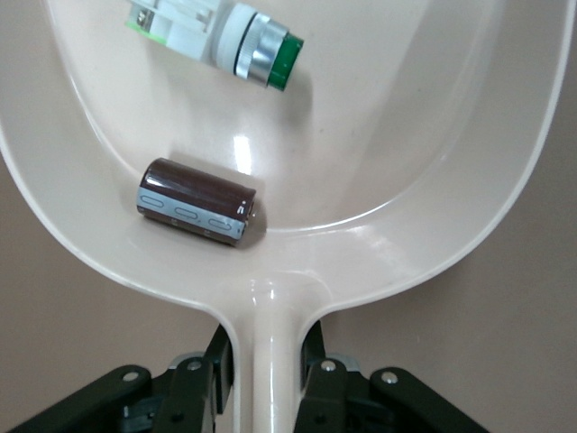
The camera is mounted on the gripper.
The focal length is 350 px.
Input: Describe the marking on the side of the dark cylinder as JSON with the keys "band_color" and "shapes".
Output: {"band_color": "light grey", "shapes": "elongated rounded outlines"}
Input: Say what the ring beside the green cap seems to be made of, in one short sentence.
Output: The ring seems to be made of shiny silver metal.
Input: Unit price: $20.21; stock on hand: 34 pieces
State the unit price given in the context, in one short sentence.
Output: The unit price is $20.21.
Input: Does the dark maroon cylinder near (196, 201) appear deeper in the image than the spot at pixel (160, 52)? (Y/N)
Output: Y
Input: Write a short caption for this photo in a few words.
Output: Gripper holding a pan with two components
